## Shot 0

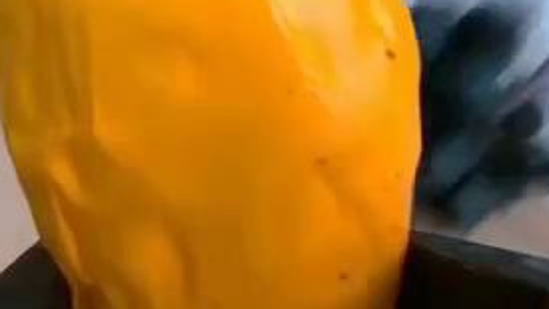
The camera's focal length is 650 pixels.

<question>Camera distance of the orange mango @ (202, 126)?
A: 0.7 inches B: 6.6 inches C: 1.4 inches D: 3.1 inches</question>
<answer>D</answer>
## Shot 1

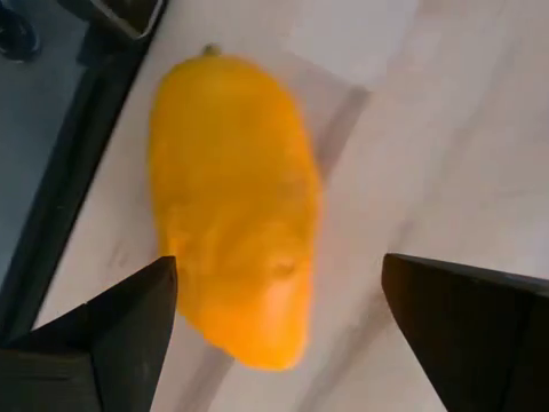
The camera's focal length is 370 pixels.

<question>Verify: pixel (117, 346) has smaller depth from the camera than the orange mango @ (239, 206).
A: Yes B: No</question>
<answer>A</answer>
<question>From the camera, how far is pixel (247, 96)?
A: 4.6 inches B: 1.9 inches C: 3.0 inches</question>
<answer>A</answer>
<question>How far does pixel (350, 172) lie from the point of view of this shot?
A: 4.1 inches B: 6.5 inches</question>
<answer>B</answer>
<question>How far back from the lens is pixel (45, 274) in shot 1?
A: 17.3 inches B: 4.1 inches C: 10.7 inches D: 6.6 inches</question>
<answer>D</answer>
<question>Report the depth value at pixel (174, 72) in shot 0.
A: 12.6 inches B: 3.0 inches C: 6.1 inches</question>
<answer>B</answer>
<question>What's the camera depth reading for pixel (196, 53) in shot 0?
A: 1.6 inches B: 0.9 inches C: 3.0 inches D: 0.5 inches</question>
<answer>C</answer>
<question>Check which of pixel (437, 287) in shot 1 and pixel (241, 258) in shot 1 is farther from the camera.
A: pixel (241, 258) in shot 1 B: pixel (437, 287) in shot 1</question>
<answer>A</answer>
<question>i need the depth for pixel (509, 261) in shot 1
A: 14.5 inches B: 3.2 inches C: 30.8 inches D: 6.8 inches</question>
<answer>D</answer>
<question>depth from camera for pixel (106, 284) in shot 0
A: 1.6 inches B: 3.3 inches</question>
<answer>B</answer>
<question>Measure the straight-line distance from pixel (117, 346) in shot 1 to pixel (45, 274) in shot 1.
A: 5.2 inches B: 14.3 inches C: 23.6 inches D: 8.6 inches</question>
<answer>A</answer>
